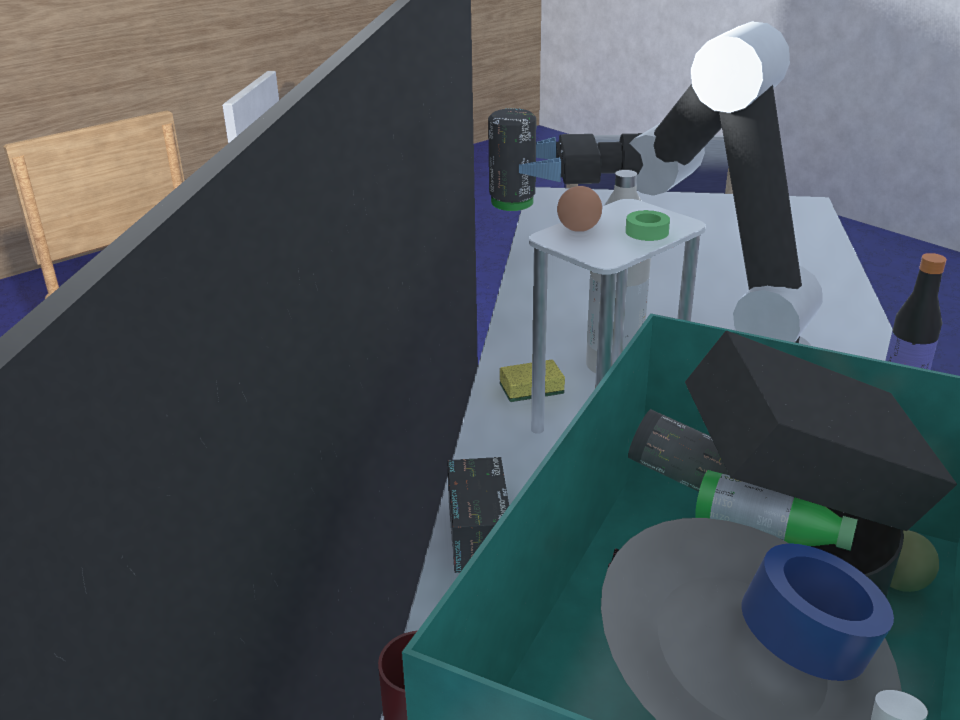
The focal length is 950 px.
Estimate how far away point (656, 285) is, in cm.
173.4
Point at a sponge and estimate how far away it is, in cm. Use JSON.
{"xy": [521, 381], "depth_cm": 139.7}
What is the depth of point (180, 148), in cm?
388.1
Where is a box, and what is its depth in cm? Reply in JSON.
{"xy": [815, 434], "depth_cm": 84.4}
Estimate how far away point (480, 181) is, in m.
4.446
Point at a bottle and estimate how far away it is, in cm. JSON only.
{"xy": [919, 318], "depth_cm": 129.2}
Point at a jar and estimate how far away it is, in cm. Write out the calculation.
Pixel: (508, 156)
Opposite edges: (512, 108), (512, 210)
Size in the image = 210 - 108 = 102 px
Real size ≈ 16.4 cm
Distance = focal length * real size / size in the image = 950 * 16.4 / 102 = 152.7 cm
